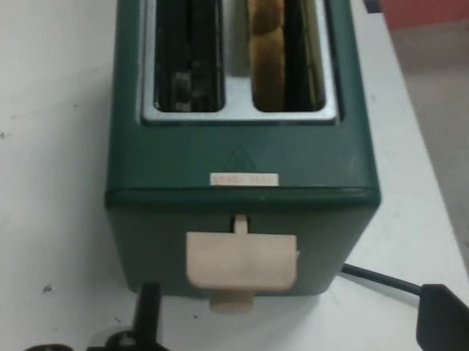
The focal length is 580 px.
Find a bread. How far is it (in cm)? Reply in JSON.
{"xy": [271, 30], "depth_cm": 27.0}
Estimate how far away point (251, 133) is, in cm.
27.0
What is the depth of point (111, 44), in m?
0.508
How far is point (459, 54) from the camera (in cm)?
126.6
